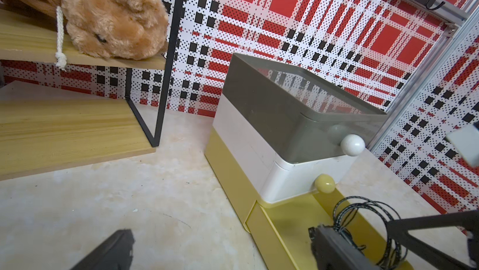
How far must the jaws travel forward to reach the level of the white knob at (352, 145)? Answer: Approx. 16.1 cm
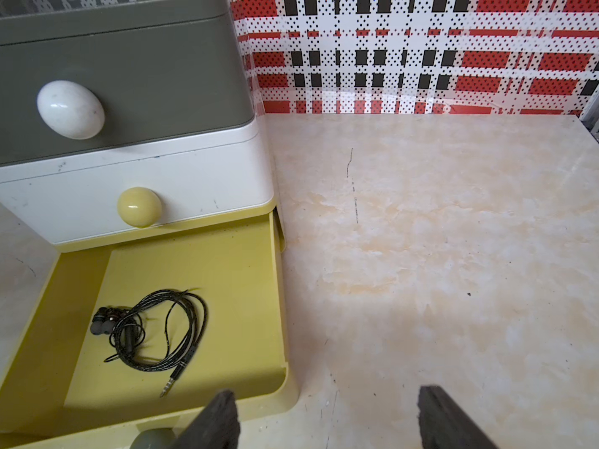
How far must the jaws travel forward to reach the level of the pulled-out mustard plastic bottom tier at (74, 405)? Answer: Approx. 9.3 cm
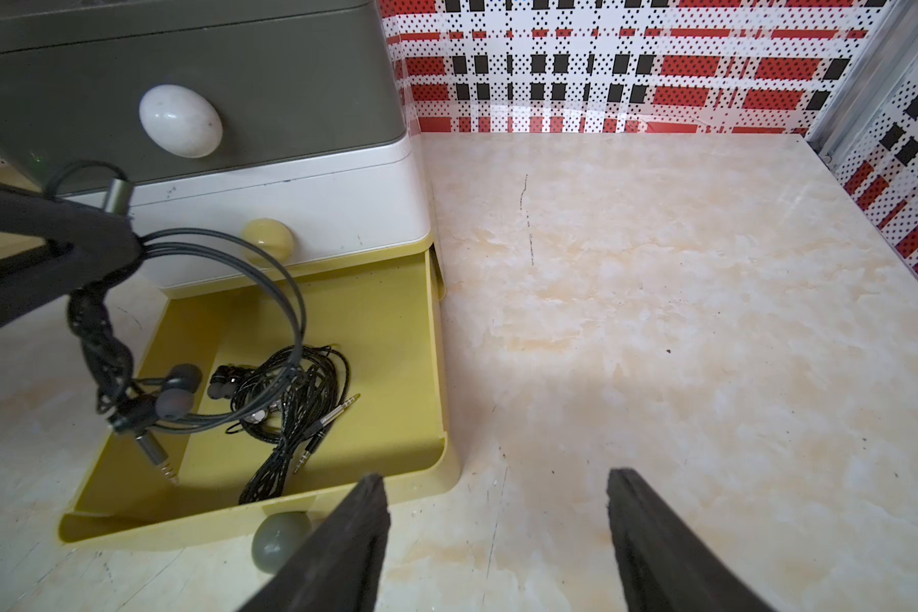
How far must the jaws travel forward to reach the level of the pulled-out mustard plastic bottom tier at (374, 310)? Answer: Approx. 21.1 cm
